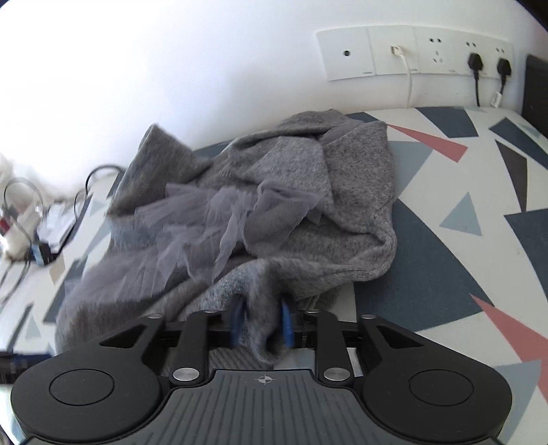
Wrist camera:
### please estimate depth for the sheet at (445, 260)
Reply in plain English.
It's 6.8 inches away.

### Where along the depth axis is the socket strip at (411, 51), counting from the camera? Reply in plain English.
11.2 inches, roughly.

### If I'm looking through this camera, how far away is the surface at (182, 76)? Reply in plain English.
Around 14.3 inches.

